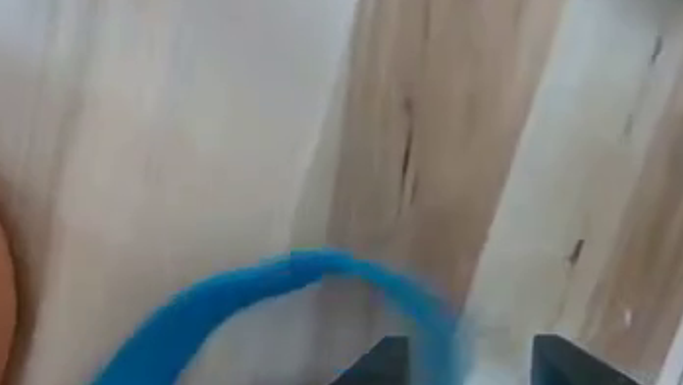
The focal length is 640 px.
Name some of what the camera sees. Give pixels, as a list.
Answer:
- blue band (195, 313)

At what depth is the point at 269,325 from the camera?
0.505 feet

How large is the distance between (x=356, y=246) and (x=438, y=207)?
21mm

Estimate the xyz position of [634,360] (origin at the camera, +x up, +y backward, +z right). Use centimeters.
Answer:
(-3.5, -12.5, 6.2)

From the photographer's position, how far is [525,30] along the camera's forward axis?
133 mm

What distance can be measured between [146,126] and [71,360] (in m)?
0.066

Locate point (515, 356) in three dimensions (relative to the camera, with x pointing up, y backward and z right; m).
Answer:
(-0.036, -0.134, 0.038)

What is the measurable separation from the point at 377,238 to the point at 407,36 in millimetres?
45

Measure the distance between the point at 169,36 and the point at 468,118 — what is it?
0.245ft

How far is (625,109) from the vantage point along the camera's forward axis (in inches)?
4.95

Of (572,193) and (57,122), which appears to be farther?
(57,122)

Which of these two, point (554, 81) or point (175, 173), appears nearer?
point (554, 81)

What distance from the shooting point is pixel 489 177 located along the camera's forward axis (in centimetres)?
13.5

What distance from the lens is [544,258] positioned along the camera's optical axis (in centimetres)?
13.1

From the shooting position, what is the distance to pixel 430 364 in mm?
140

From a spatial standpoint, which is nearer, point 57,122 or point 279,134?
point 279,134

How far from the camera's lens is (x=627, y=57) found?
125 millimetres

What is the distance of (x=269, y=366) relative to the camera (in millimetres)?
154
